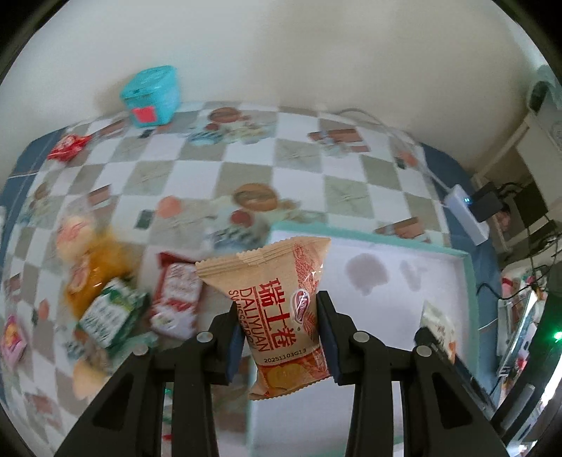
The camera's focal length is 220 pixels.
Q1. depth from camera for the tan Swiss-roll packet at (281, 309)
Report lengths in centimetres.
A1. approx. 9.2 centimetres

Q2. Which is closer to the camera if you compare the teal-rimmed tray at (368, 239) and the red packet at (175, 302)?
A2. the red packet

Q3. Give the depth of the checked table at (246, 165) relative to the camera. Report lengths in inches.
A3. approx. 10.3 inches

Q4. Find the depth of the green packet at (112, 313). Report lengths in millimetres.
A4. approx. 138 millimetres

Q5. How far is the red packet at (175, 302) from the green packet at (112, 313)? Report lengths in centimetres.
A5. approx. 6.3 centimetres

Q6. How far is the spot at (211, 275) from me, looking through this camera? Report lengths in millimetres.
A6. approx. 98 millimetres

